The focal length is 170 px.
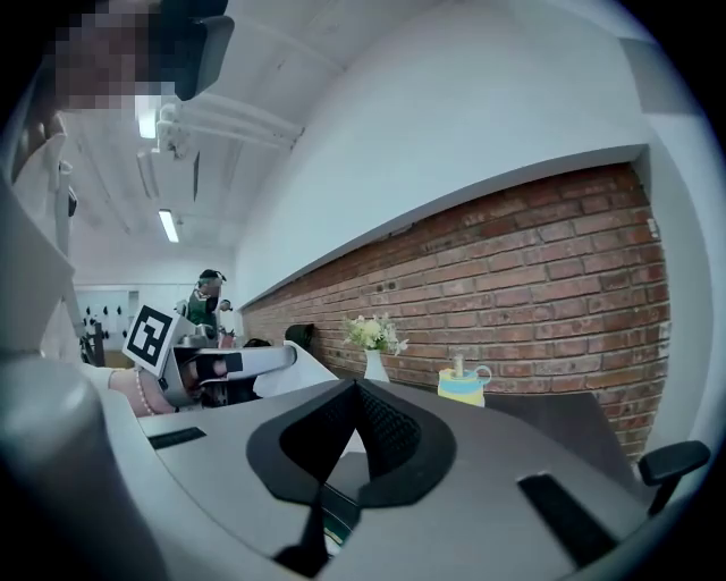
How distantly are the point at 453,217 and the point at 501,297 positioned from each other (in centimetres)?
34.0

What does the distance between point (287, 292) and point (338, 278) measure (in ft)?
2.680

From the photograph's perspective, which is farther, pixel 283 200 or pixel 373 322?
pixel 283 200

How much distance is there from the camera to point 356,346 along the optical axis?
0.937m

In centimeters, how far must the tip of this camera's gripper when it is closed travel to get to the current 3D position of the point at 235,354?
12.7

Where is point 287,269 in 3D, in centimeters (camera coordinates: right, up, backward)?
(-57.8, 19.5, -128.6)

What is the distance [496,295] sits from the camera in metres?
0.480

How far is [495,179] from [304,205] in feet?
3.664

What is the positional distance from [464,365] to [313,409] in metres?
0.655

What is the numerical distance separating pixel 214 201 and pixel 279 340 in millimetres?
2594

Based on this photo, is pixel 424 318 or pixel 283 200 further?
pixel 283 200

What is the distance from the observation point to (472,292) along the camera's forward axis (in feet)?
1.759

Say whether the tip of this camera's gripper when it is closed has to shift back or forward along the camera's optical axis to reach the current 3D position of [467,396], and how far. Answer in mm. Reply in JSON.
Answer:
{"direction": "forward", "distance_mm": 195}

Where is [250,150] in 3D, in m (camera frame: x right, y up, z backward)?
(-1.333, 1.736, -1.485)

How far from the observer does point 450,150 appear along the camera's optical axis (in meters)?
0.433

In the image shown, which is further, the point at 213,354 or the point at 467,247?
the point at 467,247

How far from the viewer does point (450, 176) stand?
1.469ft

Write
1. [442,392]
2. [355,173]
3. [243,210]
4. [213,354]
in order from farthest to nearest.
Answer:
[243,210], [355,173], [442,392], [213,354]

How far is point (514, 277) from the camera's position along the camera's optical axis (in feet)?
1.438

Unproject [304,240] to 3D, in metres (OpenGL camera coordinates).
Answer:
(-0.378, 0.364, -1.093)

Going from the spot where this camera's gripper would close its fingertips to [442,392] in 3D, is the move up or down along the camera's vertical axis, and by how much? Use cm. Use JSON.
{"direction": "down", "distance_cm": 17.8}

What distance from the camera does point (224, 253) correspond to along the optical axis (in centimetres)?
344.4

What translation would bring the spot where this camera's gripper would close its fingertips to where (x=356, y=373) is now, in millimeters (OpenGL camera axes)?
(-15, -393, -798)

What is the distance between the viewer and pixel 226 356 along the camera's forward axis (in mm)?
141

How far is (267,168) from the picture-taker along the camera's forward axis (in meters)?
1.833

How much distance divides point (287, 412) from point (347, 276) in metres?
0.939

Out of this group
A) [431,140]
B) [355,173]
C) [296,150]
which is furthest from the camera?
[296,150]
